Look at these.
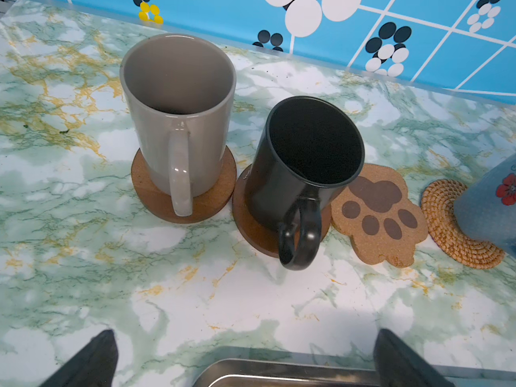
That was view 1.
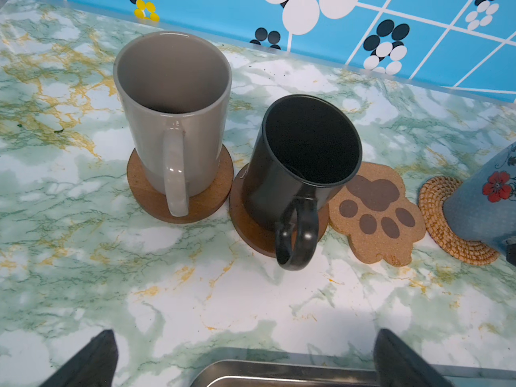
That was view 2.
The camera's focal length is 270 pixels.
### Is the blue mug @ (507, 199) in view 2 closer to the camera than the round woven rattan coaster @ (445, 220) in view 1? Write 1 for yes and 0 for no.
1

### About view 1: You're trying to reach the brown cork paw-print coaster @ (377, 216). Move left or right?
right

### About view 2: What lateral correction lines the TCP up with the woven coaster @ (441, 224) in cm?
23.5cm to the right

